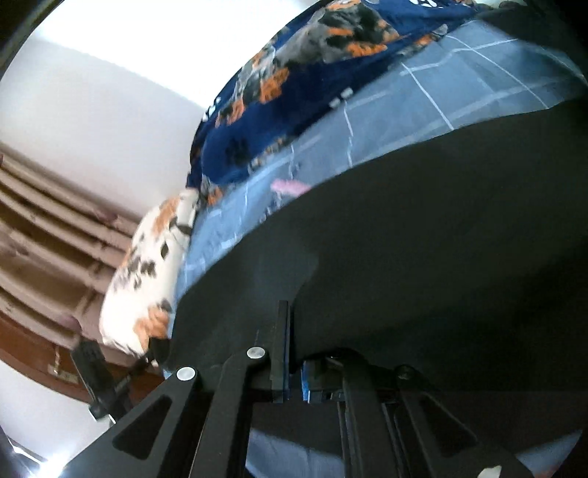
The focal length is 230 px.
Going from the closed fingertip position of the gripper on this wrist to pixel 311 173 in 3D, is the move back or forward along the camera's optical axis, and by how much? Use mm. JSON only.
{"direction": "forward", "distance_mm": 177}

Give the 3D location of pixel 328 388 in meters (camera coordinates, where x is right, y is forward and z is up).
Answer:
(0.012, 0.066, -0.047)

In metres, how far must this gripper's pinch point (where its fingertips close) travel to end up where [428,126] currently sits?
0.225

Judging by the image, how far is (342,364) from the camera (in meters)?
0.073

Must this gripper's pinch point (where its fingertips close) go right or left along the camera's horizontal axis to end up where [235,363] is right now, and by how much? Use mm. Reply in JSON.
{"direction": "left", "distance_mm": 22}

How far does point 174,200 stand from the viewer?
717 mm

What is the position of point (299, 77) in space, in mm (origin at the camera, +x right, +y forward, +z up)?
(11, 307, 297)

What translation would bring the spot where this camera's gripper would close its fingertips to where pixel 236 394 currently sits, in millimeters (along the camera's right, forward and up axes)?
(-18, -72, -8)

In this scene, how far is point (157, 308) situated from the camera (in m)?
0.566

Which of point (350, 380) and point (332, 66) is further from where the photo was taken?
point (332, 66)

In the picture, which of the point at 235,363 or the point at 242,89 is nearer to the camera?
the point at 235,363

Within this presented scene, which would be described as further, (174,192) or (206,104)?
(174,192)

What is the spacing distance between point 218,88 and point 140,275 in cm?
62.6

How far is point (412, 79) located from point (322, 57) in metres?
0.154

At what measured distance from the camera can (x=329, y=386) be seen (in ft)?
0.218

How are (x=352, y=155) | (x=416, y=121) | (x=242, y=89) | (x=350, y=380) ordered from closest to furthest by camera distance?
1. (x=350, y=380)
2. (x=416, y=121)
3. (x=352, y=155)
4. (x=242, y=89)

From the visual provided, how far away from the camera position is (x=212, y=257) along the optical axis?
0.477m

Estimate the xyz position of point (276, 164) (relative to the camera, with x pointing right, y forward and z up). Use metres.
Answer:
(-0.032, 0.402, 0.158)

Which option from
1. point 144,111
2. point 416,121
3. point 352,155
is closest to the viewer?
point 416,121

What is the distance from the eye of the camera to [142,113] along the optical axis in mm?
506

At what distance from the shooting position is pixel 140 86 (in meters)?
0.415

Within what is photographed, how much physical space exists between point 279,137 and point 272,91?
0.097m

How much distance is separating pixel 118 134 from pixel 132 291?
1.862 feet

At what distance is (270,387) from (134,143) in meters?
0.896

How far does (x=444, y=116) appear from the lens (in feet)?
0.552

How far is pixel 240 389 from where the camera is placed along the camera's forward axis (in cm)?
5.9

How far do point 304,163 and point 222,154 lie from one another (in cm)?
25.4
